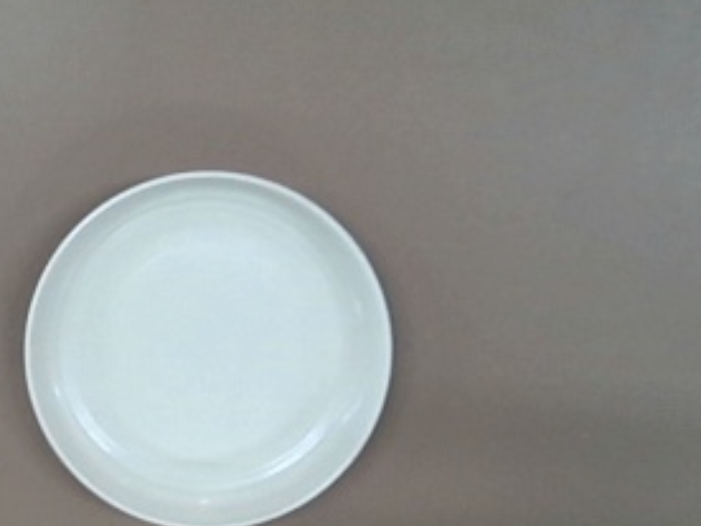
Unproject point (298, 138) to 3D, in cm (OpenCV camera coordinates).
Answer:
(-3.0, -6.7, 54.4)

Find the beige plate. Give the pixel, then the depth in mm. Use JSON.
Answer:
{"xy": [209, 351], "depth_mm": 545}

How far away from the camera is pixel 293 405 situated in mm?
555

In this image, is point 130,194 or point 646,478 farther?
point 646,478

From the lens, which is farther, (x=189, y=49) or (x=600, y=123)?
(x=600, y=123)

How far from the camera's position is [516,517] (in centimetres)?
58.7

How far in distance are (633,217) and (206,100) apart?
24.3 cm

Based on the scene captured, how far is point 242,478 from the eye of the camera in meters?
0.55

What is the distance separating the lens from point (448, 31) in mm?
550

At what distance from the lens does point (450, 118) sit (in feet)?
1.82

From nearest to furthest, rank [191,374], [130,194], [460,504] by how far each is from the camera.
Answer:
[130,194], [191,374], [460,504]

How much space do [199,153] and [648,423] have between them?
0.978 feet

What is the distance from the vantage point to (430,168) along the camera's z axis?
0.56m

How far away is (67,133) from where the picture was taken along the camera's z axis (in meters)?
0.53

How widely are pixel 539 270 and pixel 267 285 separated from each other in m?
0.15

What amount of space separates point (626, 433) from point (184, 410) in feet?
0.83

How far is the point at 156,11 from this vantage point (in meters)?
0.53

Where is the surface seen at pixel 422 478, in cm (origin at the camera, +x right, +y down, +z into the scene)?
(4.1, 12.5, 57.6)
